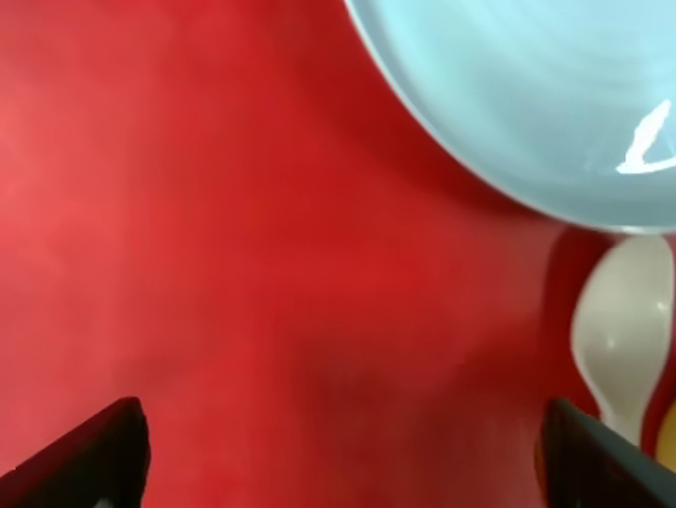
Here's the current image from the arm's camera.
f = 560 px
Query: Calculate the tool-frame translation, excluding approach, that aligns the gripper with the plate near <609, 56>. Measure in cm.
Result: You'd move 7.6 centimeters to the right and 4.6 centimeters up.
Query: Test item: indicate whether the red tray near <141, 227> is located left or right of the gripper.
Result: Left, that's it.
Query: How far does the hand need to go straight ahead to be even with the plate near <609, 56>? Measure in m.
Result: Still 0.098 meters.
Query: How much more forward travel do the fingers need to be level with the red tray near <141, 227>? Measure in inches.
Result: 2.4 inches.
